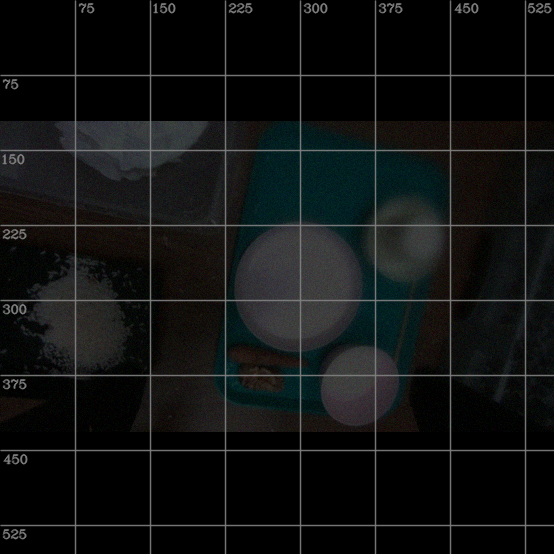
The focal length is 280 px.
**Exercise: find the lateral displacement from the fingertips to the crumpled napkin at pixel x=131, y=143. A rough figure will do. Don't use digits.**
Seventeen centimetres to the left.

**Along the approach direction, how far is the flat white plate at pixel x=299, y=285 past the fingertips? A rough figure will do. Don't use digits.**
Thirty centimetres.

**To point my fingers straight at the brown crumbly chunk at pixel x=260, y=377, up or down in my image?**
Down.

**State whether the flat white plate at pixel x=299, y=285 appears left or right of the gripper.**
Right.

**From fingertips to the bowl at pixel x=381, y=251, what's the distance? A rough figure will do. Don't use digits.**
Thirty-three centimetres.

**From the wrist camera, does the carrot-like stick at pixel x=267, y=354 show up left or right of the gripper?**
Left.

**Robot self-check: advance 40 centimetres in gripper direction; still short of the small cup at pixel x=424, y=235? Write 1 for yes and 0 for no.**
0

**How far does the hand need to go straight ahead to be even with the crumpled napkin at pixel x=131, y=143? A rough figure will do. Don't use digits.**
Twenty-nine centimetres.

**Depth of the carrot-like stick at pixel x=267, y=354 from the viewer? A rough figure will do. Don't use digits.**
Forty centimetres.

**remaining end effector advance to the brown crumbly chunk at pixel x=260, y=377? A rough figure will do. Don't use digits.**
Twenty-three centimetres.

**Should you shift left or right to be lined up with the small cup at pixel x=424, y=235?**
Right.

